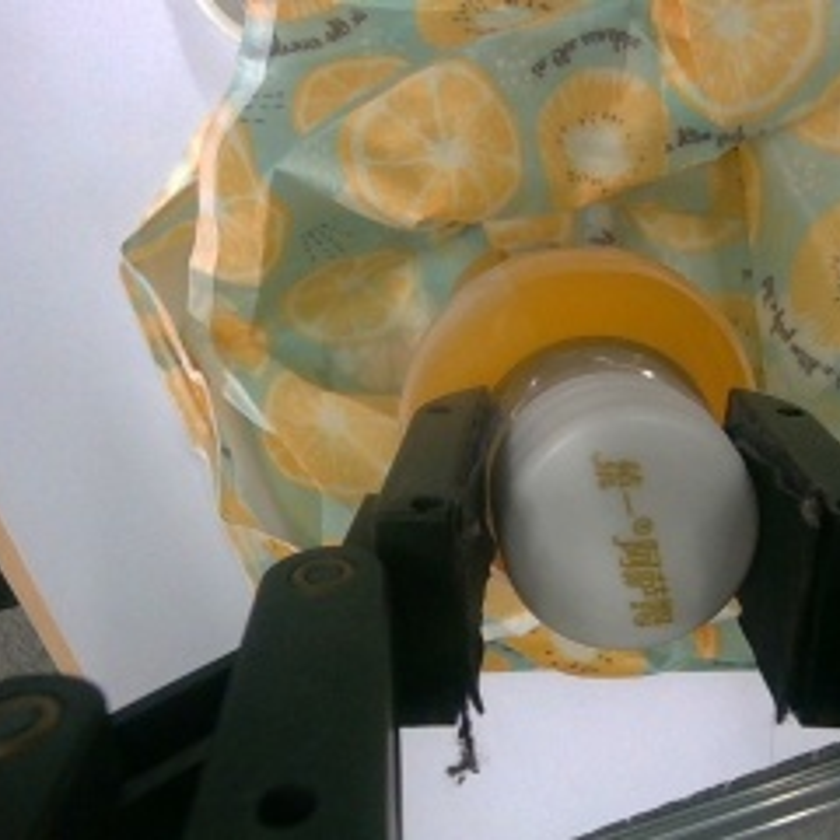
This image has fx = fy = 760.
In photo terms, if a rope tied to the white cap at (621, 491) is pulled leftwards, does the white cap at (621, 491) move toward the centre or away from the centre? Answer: toward the centre
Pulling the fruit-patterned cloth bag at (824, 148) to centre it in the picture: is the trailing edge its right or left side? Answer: right
